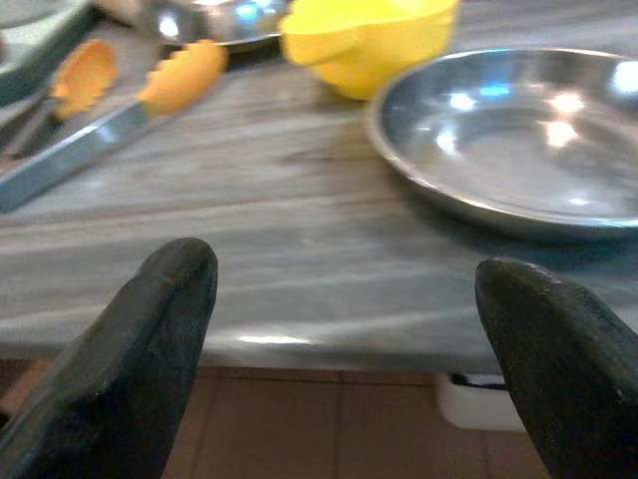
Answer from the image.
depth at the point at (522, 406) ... 79 millimetres
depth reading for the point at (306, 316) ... 156 millimetres
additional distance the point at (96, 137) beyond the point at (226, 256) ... 67 millimetres
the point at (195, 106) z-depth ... 293 millimetres
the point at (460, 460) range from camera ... 770 millimetres
